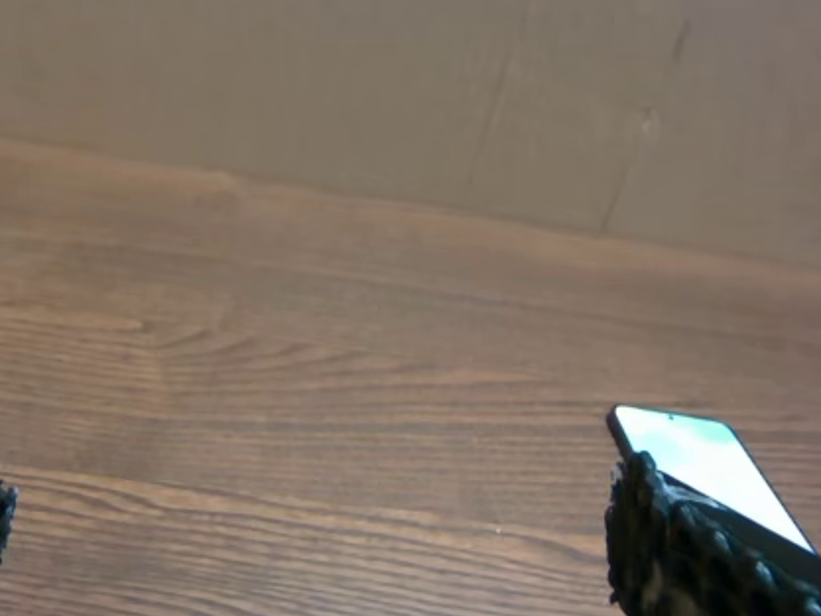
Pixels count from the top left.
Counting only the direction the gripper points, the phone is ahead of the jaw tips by 8.4 inches.
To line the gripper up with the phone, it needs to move 8.5 inches right.
